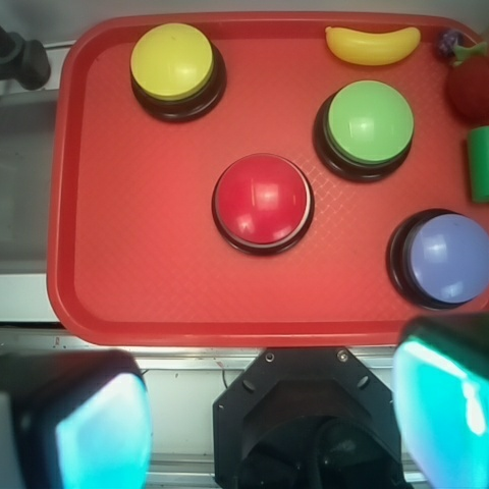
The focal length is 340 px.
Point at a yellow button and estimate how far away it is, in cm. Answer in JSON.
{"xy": [173, 55], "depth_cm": 27.1}
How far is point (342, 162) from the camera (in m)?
0.284
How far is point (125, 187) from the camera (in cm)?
29.8
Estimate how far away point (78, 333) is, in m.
0.278
